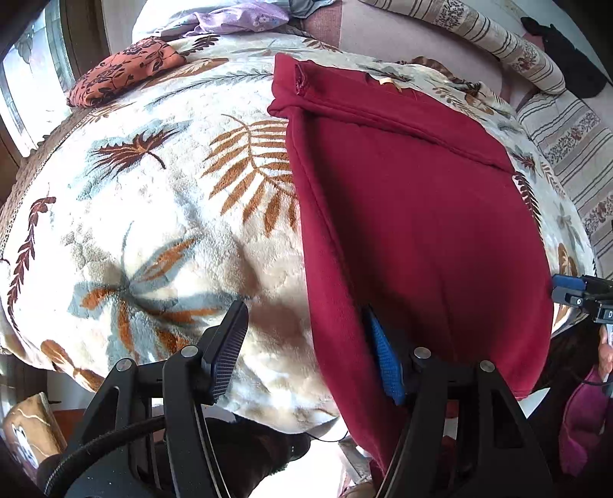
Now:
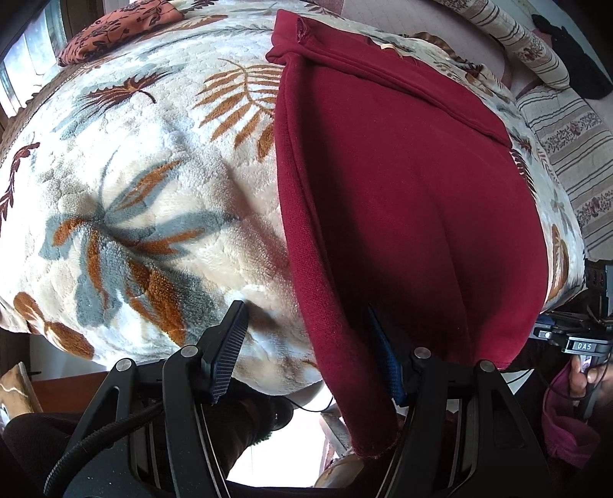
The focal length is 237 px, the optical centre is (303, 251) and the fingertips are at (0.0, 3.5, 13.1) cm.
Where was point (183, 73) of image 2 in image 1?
[189, 133]
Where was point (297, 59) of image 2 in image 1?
[298, 114]
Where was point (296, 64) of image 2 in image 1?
[297, 120]
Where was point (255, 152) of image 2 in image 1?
[262, 227]
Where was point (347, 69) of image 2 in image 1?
[347, 118]
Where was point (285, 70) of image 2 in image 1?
[287, 126]
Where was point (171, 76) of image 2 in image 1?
[178, 135]
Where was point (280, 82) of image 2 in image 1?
[283, 141]
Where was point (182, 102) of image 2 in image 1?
[190, 169]
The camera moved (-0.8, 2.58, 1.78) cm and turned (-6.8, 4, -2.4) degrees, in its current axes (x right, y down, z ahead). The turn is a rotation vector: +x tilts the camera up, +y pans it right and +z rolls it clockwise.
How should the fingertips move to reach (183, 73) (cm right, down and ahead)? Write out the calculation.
Match in image 1: (189, 133)
Lens distortion: too large to triangulate
Depth by eye ≈ 16.7 cm
Right of the camera ≈ -12.3 cm
Down from the camera ≈ -18.1 cm
From the fingertips = (right, down, depth) - fingertips = (-12.3, -18.1, 16.7) - (0.0, 3.5, 13.1) = (-12.3, -21.6, 3.6) cm
Would the fingertips close on that exact spot? no
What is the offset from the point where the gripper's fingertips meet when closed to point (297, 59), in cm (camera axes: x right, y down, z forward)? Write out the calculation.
Match in image 1: (298, 114)
Lens distortion: too large to triangulate
Depth by eye ≈ 18.1 cm
Right of the camera ≈ -0.6 cm
Down from the camera ≈ -19.3 cm
From the fingertips = (right, down, depth) - fingertips = (-0.6, -19.3, 18.1) - (0.0, 3.5, 13.1) = (-0.6, -22.8, 5.0) cm
Would the fingertips close on that exact spot? no
